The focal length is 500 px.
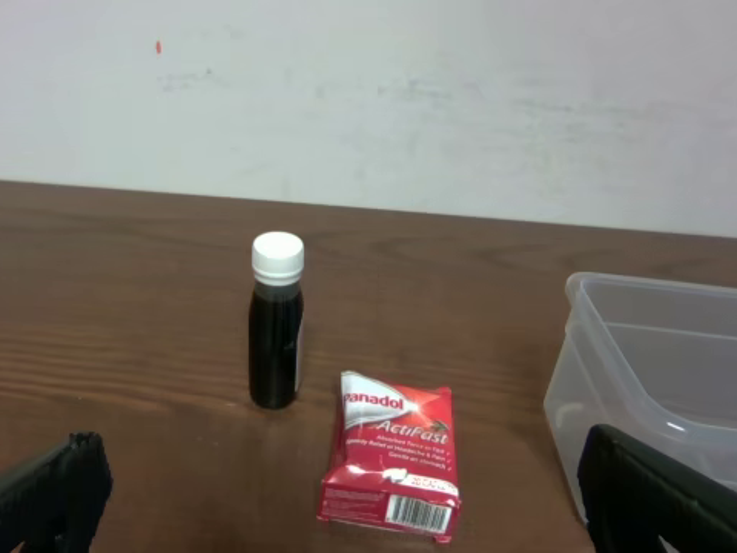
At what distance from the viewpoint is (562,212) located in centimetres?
61.8

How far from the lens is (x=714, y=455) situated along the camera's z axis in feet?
0.72

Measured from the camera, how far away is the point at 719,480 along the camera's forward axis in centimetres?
22.6

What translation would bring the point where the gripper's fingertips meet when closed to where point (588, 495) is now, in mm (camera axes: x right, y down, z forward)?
(49, 7, 0)

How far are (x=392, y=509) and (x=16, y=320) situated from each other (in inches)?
12.48

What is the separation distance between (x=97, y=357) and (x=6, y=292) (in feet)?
0.41

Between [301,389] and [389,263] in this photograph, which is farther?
[389,263]

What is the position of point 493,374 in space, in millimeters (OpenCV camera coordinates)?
(92, 72, 378)

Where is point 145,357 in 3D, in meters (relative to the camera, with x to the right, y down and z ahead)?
(-0.161, 0.058, 0.348)

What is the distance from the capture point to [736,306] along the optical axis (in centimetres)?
32.0

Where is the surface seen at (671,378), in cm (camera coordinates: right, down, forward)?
(20.3, 6.9, 34.8)

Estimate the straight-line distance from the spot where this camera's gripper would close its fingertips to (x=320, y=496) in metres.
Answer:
0.20

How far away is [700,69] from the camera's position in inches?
21.18

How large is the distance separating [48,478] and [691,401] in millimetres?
399

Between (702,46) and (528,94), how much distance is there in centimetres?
17.3

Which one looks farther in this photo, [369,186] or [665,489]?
[369,186]

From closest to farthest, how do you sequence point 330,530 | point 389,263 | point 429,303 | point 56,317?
point 330,530 → point 56,317 → point 429,303 → point 389,263

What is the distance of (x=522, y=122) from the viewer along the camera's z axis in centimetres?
55.8

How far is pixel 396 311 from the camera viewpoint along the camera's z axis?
434 millimetres

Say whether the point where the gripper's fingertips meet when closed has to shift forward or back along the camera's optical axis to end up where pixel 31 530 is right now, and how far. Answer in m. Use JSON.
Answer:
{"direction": "back", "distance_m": 0.025}

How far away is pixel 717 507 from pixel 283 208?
55.6cm

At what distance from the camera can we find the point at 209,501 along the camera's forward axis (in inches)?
10.25

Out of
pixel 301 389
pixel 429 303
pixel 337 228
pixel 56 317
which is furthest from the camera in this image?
pixel 337 228

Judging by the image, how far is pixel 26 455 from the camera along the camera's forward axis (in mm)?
267

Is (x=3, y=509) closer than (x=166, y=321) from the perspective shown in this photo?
Yes

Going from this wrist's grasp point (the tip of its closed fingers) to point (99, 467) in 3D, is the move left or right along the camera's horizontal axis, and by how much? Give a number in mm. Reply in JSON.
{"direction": "left", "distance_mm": 43}

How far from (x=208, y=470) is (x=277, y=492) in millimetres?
42
